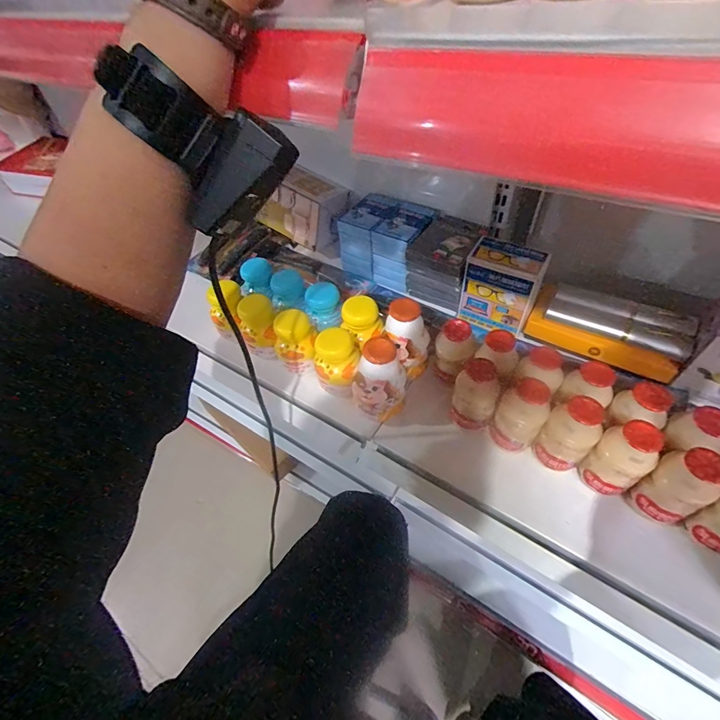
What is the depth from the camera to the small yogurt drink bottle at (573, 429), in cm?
37.4
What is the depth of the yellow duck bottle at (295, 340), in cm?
48.3
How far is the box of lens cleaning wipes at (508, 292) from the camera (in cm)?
49.3
